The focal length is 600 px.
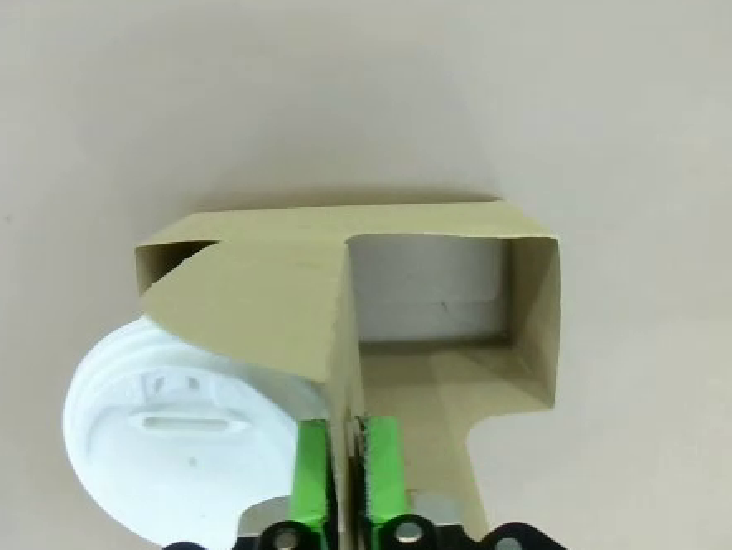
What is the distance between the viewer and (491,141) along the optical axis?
32.8cm

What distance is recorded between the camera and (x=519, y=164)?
13.08 inches

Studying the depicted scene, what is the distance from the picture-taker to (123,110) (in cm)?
31.5

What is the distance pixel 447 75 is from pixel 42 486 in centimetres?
38.2

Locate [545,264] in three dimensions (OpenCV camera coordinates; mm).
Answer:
(89, -6, 290)

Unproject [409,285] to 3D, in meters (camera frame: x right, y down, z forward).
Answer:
(0.025, 0.006, 0.345)

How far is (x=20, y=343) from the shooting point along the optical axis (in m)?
0.34

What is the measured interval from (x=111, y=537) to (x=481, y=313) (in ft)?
0.99

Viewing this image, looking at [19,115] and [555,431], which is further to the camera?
[555,431]

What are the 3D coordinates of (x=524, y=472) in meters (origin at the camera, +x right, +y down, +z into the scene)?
(0.107, 0.131, 0.378)

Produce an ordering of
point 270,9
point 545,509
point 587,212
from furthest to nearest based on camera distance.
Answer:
point 545,509 → point 587,212 → point 270,9

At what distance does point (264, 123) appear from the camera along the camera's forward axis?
1.054 feet

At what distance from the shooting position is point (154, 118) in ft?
1.04

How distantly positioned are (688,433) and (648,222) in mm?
159

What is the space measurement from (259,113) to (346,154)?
2.11 inches

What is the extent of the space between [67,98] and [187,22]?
3.31 inches

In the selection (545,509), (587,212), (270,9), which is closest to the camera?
(270,9)

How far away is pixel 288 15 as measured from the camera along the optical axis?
1.010 ft

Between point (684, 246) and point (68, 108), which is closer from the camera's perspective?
point (68, 108)

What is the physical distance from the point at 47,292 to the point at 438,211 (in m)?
0.24

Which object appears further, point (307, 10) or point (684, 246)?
point (684, 246)

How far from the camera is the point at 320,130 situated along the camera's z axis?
323 mm

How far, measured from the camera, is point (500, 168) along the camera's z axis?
1.089 feet
